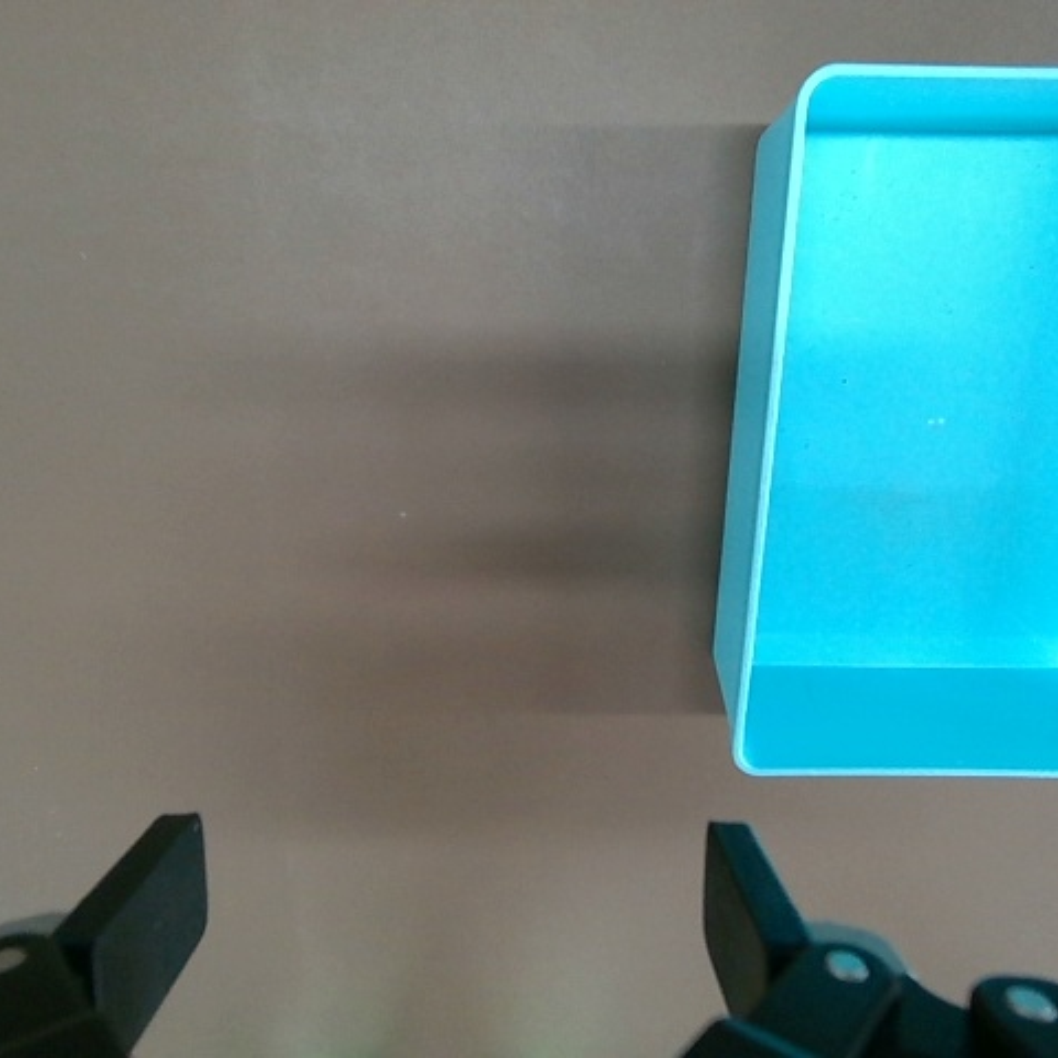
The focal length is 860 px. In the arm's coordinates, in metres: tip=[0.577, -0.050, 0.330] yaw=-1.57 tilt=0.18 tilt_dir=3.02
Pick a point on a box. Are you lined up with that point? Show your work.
Box: at (955, 441)
Where the gripper would land: (505, 467)
Error right in the picture ~ 0.251 m
Error up in the picture ~ 0.012 m
Picture right, in the arm's axes = (cos(yaw), sin(yaw)) = (cos(-1.57), sin(-1.57)) = (0.001, -1.000)
Picture up, in the arm's axes = (-sin(yaw), cos(yaw)) = (1.000, 0.001)
Move = error right * picture right + error up * picture up = 0.251 * (0.001, -1.000) + 0.012 * (1.000, 0.001) = (0.012, -0.251) m
Goal = tip + move = (0.577, -0.050) + (0.012, -0.251) = (0.589, -0.301) m
Distance to move = sqrt(0.012**2 + (-0.251)**2) = 0.251 m
Lined up (within 0.02 m)? 0.251 >= 0.02, so no
